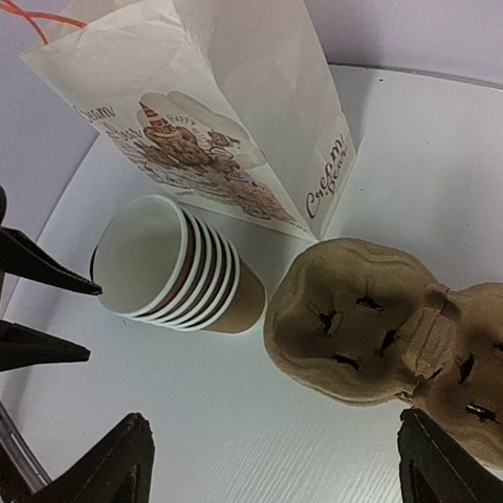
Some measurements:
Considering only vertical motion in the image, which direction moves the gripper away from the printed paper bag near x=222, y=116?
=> Down
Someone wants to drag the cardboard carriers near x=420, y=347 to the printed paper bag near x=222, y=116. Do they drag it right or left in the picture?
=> Left
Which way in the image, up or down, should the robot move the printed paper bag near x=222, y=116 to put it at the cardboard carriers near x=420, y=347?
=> Down
